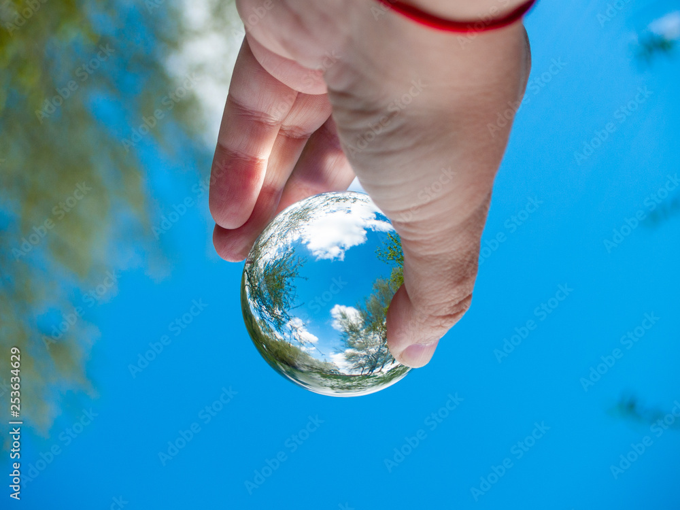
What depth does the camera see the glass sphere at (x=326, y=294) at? Approx. 0.202m.
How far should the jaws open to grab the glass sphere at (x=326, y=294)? Approx. 0.060m.
